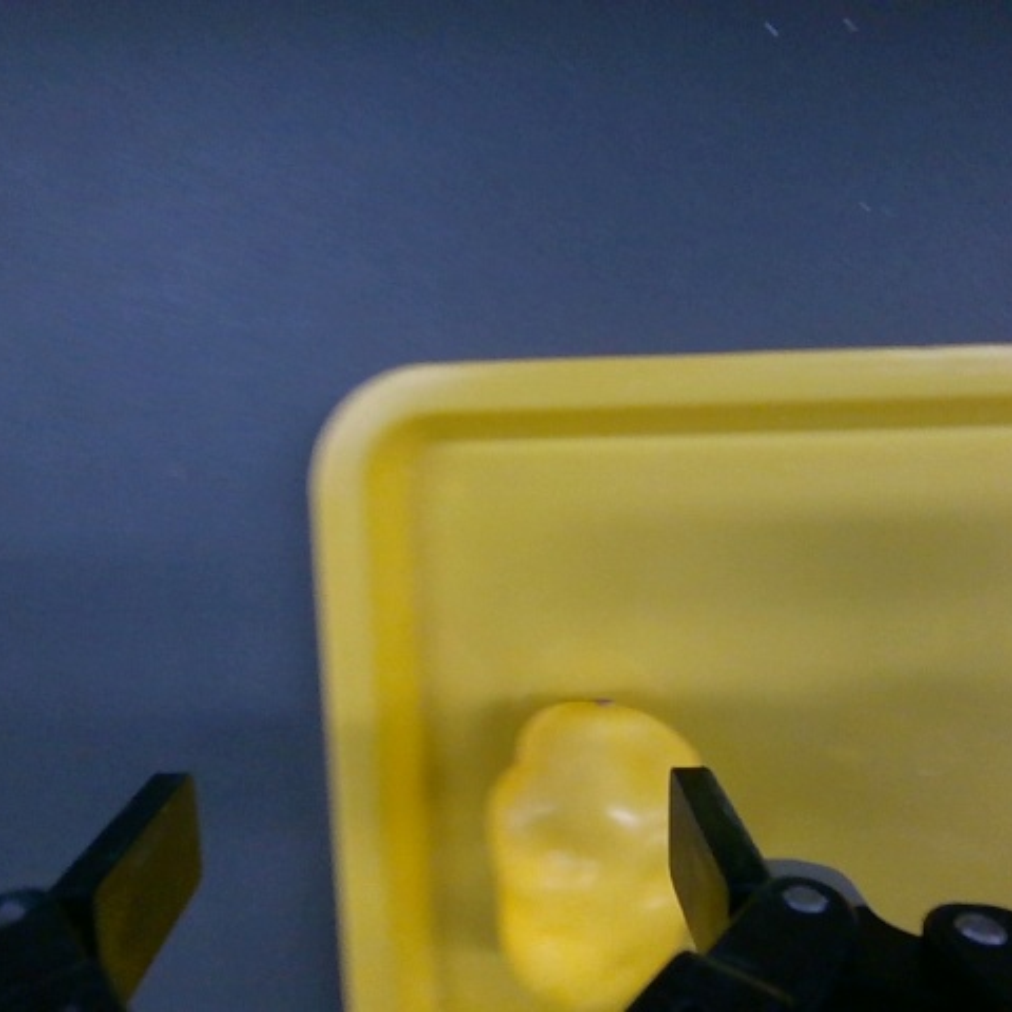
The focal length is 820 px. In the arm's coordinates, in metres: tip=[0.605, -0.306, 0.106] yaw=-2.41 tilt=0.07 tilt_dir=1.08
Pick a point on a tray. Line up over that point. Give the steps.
Tray: pixel (867, 568)
Where the gripper would land: (478, 663)
Error right in the image ≈ 0.127 m
Error up in the image ≈ 0.031 m
Image right, in the arm's axes = (cos(yaw), sin(yaw)) = (cos(-2.41), sin(-2.41)) = (-0.744, -0.668)
Image up, in the arm's axes = (-sin(yaw), cos(yaw)) = (0.668, -0.744)
Move = error right × image right + error up × image up = 0.127 × (-0.744, -0.668) + 0.031 × (0.668, -0.744) = (-0.074, -0.108) m
Goal = tip + move = (0.605, -0.306) + (-0.074, -0.108) = (0.531, -0.414) m
Length of the move = √((-0.074)² + (-0.108)²) = 0.131 m
Lined up already (within 0.02 m)? 0.131 ≥ 0.02, so no
